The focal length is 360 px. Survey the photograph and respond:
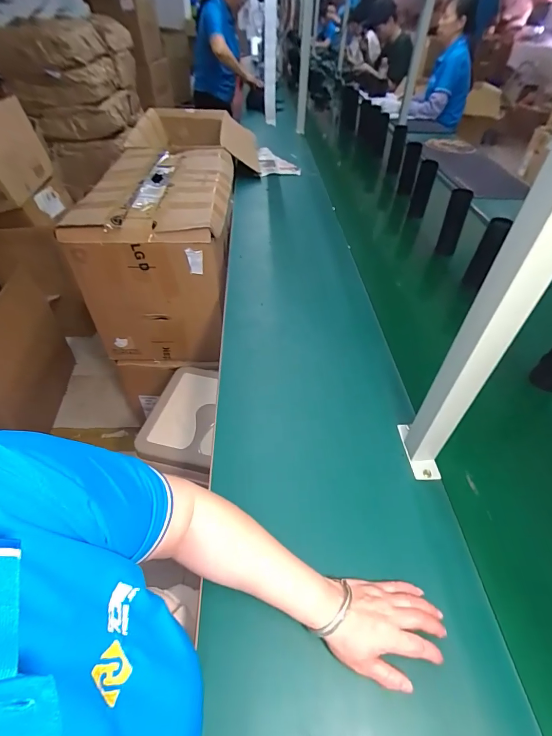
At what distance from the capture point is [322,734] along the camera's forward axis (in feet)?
1.184

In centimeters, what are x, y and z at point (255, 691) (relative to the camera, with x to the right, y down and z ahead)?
(-2.3, 34.7, 39.1)

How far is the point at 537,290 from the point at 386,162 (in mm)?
1654

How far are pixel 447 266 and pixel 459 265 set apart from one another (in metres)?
0.038

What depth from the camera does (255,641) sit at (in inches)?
16.31

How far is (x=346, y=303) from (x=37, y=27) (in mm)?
2329

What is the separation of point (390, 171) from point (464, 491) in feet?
5.173

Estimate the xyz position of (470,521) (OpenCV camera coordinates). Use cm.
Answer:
(28.7, 22.6, 53.7)

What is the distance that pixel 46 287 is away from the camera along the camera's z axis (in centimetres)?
162.9

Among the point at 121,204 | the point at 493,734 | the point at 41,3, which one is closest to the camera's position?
the point at 493,734

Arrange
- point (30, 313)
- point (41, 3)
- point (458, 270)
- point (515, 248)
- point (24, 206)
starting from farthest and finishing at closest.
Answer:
point (41, 3) > point (30, 313) > point (24, 206) > point (458, 270) > point (515, 248)

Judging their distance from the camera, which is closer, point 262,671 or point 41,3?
point 262,671

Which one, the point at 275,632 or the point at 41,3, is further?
the point at 41,3

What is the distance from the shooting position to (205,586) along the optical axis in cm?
43.0

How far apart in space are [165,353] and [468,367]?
3.010 ft

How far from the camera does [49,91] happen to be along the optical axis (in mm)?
1985

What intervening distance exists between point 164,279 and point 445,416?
0.743m

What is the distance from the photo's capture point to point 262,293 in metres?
0.973

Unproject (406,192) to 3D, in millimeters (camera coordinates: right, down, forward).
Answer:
(516, -696, 1440)

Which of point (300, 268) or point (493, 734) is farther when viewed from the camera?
point (300, 268)

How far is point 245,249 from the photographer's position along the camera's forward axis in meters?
1.063

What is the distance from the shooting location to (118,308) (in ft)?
3.307

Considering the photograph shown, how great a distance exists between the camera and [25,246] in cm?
153.0
